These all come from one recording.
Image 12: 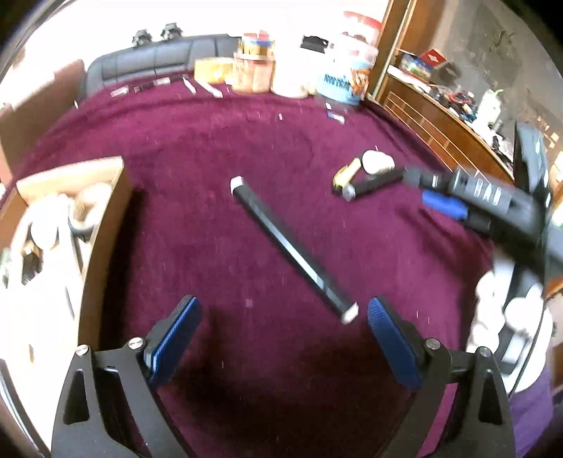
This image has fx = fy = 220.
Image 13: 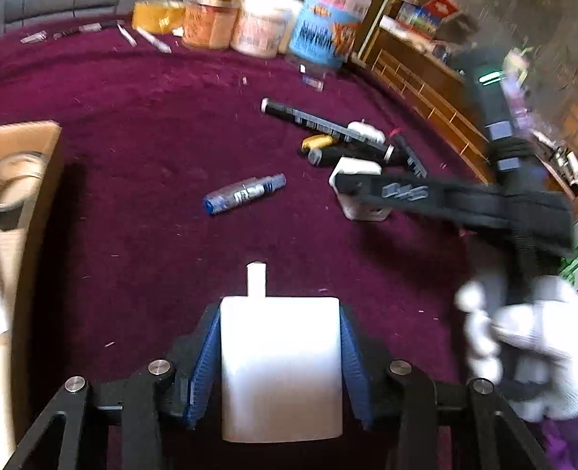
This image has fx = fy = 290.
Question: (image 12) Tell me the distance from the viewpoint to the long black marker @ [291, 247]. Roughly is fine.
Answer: 16 cm

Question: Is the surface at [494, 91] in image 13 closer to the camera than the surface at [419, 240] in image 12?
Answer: Yes

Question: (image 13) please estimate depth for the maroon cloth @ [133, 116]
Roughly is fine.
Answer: 22 cm

